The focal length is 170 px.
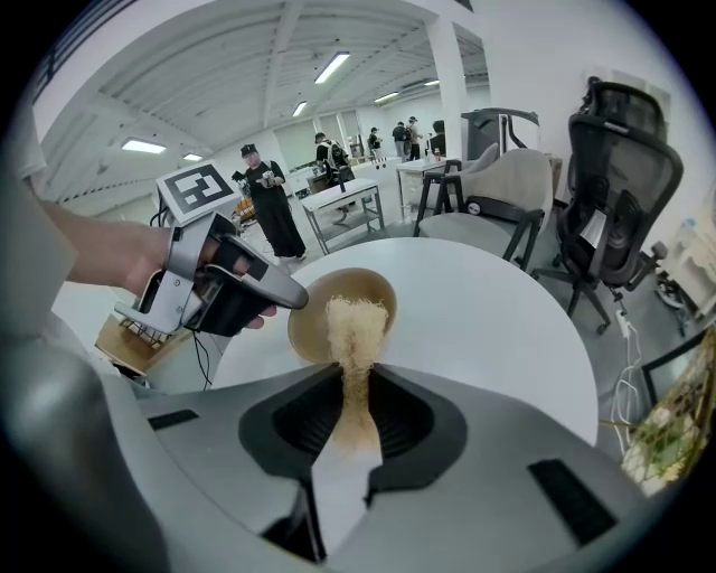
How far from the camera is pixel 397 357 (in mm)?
168

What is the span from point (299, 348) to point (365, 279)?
105mm

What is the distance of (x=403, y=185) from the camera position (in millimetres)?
1999

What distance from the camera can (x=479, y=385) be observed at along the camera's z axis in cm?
12.4

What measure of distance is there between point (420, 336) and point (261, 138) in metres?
5.480

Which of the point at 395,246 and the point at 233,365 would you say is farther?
the point at 395,246

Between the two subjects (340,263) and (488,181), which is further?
(488,181)

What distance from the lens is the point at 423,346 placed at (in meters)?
0.169

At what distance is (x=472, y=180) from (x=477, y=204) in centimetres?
106.5

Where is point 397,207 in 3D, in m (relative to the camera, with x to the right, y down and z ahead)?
(0.604, -1.154, 2.474)

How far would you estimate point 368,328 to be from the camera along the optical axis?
10.9cm

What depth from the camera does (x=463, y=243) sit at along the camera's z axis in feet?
1.964

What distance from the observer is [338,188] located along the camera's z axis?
1518mm

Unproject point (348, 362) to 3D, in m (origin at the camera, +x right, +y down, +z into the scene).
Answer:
(-0.007, 0.052, 0.102)

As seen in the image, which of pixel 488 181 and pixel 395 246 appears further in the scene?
pixel 488 181

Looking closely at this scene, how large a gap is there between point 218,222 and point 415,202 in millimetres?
1107

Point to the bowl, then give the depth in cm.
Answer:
(314, 315), 19.4 cm

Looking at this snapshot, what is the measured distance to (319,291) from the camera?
0.654 ft
